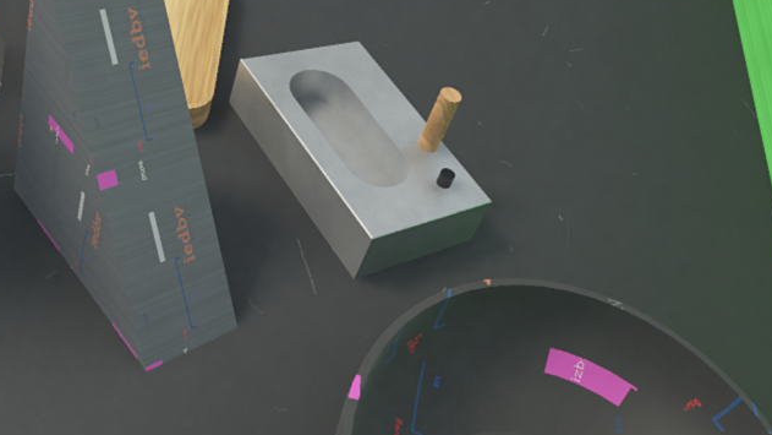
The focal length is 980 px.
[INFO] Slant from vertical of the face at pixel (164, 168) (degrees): 39°
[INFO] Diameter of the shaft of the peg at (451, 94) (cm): 1 cm
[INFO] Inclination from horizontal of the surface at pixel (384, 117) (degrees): 0°
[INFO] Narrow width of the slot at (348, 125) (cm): 4 cm
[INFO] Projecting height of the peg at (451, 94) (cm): 4 cm
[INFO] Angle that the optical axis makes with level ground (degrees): 43°
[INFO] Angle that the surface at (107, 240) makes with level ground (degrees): 89°
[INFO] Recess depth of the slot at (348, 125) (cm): 2 cm
